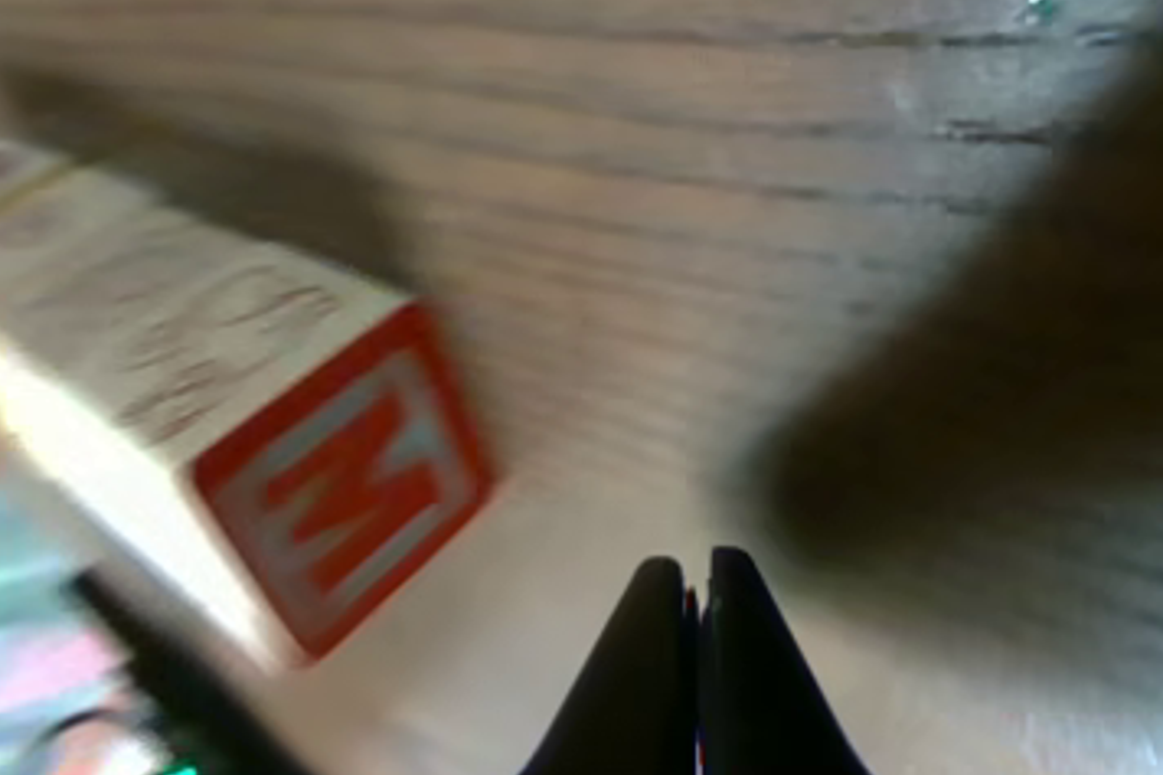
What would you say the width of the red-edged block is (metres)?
0.027 m

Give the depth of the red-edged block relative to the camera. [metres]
0.108 m

